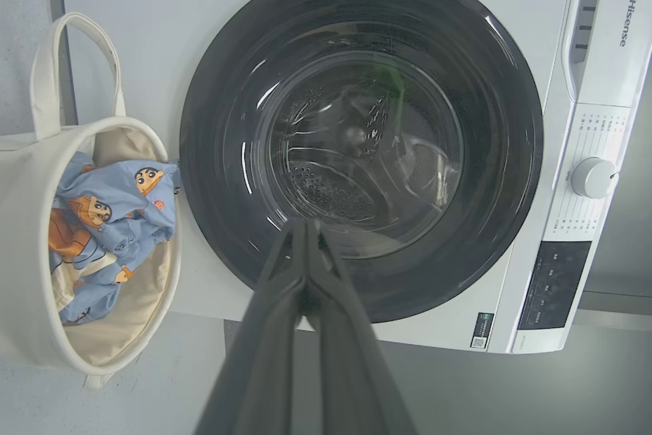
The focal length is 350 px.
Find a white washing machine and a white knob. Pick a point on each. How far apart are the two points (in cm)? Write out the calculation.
White washing machine: pixel (387, 89), depth ≈ 52.8 cm
White knob: pixel (596, 175), depth ≈ 52.8 cm
Offset in the image plane ≈ 35.3 cm
Depth offset = 52.8 - 52.8 = 0.0 cm
Total distance = √(offset in the image plane² + depth offset²) = √(35.3² + 0.0²) = 35.3 cm
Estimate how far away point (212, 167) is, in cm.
53.4
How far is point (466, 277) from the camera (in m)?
0.55
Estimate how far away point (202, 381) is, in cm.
129.6
